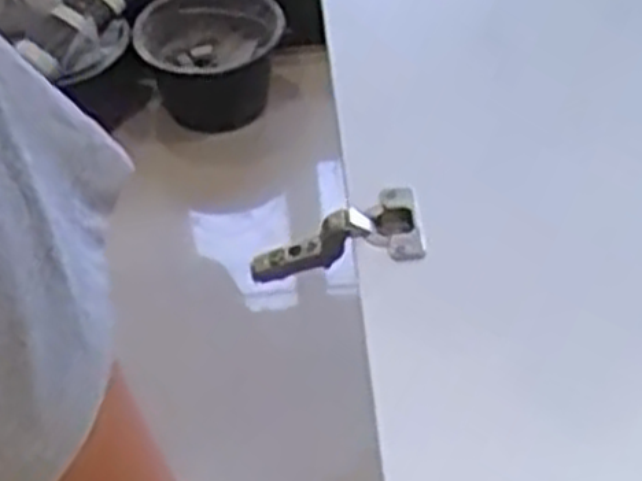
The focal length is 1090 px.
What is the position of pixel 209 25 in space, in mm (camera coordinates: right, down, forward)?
(-208, -401, 2005)

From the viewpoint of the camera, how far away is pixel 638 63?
106.9cm

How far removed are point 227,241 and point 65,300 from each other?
5.061 ft

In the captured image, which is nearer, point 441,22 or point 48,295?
point 48,295

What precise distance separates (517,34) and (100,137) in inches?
35.72

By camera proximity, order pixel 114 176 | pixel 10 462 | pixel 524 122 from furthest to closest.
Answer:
1. pixel 524 122
2. pixel 114 176
3. pixel 10 462

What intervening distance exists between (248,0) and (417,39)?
725 mm

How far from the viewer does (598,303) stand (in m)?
1.239

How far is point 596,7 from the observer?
1.105 metres

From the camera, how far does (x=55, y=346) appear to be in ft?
1.009

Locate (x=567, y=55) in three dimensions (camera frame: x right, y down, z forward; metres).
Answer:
(0.258, -0.195, 1.147)

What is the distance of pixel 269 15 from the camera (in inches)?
77.70

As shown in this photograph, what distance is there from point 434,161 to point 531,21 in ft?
0.856

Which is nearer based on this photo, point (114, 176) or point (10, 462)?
point (10, 462)

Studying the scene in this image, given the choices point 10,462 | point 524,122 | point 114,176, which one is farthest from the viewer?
point 524,122

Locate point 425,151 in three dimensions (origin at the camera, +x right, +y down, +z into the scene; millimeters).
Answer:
(135, -115, 1400)

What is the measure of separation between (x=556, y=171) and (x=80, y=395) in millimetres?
950

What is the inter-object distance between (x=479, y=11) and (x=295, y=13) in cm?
79.7

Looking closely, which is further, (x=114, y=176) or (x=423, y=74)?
(x=423, y=74)

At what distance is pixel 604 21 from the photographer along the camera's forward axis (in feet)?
3.637

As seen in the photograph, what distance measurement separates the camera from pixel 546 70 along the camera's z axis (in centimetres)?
117.8

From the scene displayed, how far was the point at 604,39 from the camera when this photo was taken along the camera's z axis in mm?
1129

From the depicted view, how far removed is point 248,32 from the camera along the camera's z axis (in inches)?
78.07
